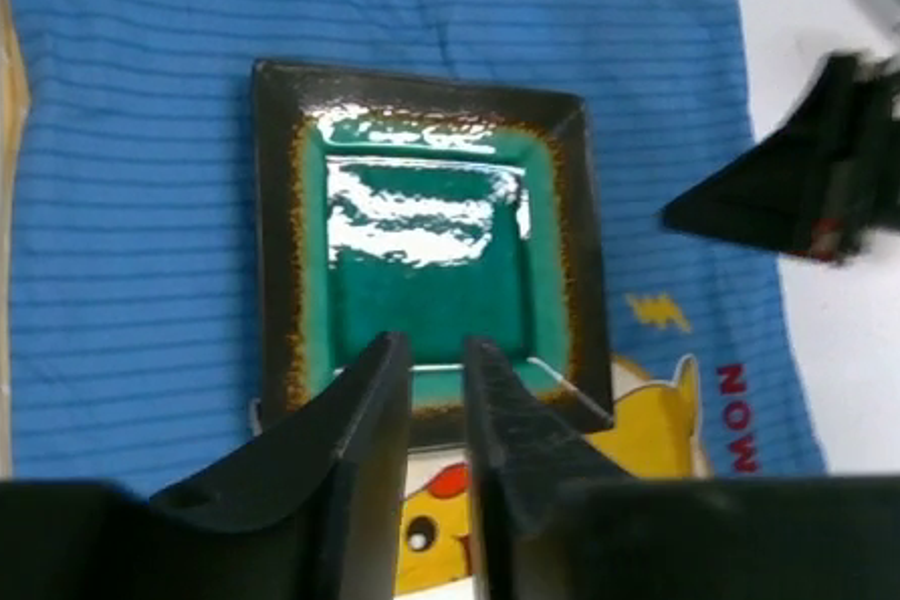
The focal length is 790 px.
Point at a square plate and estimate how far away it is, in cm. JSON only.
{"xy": [426, 205], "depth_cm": 44.9}
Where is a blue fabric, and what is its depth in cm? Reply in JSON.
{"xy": [148, 3], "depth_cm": 40.0}
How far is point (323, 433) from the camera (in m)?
0.095
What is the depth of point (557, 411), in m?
0.454
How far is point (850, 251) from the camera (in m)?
0.370
